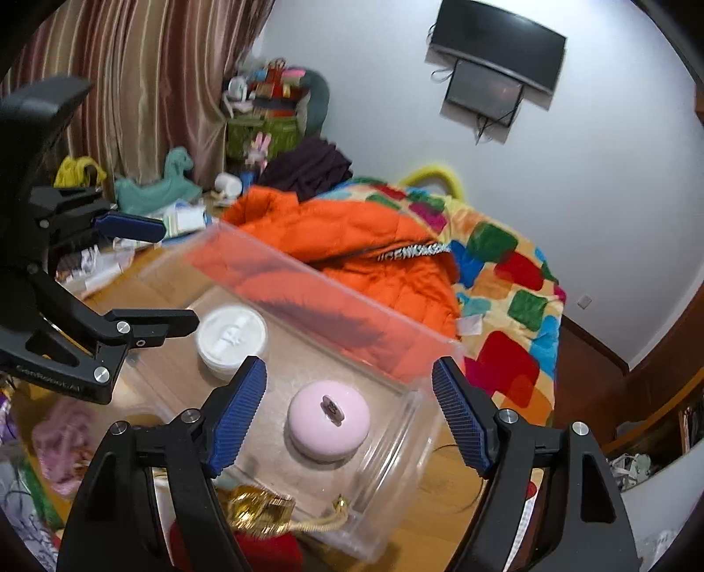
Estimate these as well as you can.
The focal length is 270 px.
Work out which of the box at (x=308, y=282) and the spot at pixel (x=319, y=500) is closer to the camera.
spot at pixel (x=319, y=500)
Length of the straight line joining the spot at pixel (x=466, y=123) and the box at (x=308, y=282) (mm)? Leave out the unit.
1568
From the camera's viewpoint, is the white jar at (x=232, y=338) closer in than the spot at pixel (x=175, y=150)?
Yes.
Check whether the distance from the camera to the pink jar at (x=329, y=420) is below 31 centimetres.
Yes.
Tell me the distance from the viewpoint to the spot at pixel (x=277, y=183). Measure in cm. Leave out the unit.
91.5
